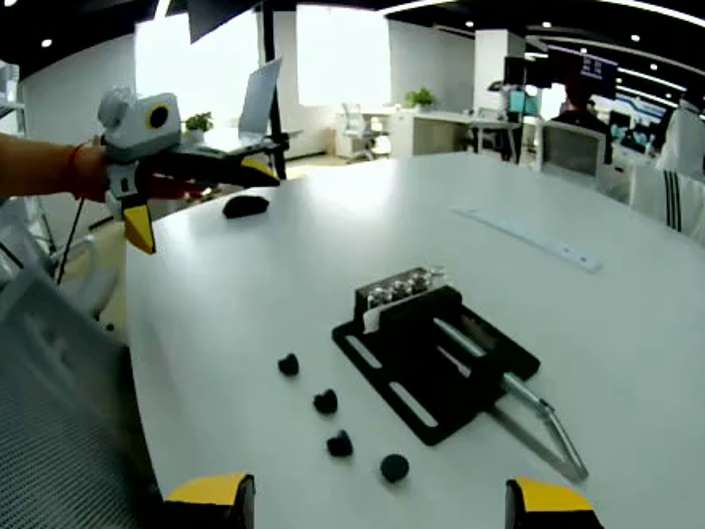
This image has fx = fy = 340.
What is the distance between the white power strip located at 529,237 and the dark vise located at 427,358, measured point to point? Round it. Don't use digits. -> thirty-seven centimetres
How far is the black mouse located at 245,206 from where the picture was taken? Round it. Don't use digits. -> sixty-six centimetres
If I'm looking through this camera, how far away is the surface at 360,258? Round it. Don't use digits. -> forty-seven centimetres
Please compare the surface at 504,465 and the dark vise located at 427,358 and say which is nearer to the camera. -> the surface at 504,465
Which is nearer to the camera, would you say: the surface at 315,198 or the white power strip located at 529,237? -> the white power strip located at 529,237
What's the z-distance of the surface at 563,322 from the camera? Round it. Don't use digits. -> thirty-two centimetres
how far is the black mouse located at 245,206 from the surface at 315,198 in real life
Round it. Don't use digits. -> fifteen centimetres
